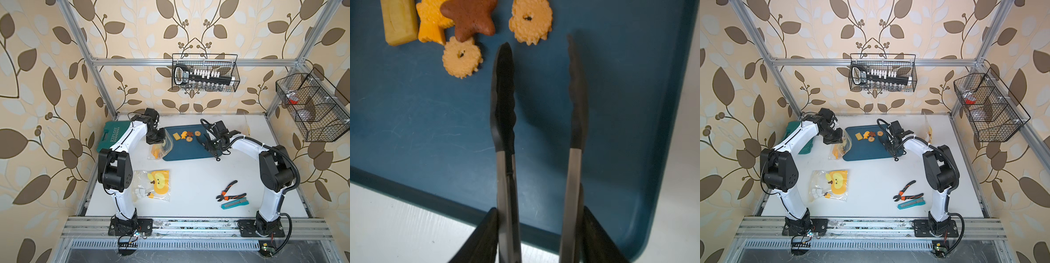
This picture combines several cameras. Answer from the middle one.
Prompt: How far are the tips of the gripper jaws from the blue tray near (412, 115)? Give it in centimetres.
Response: 16.6cm from the fingertips.

